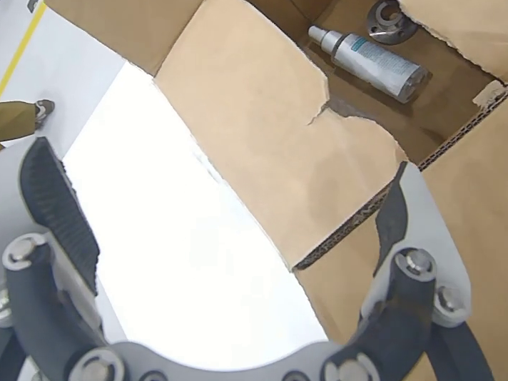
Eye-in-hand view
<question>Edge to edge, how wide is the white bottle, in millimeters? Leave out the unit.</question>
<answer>38</answer>
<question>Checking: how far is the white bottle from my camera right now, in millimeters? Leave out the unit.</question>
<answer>342</answer>
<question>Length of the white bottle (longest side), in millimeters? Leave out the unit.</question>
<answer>137</answer>
